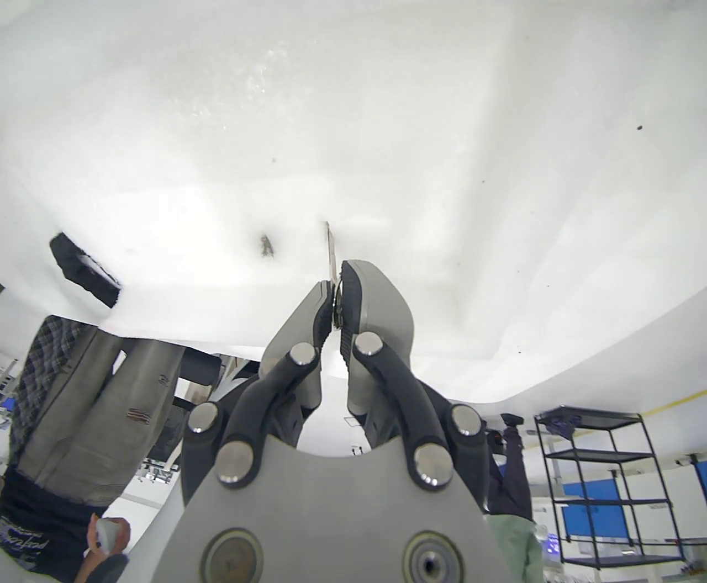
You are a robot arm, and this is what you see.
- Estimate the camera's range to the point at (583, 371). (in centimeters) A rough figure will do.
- 167 cm.
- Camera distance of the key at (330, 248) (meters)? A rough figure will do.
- 0.25 m.
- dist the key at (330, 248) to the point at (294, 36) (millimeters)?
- 152 mm.
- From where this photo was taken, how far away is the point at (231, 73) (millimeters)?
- 152 mm.
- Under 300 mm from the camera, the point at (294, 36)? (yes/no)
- Yes.
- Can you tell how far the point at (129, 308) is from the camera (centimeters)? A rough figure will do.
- 42 cm.
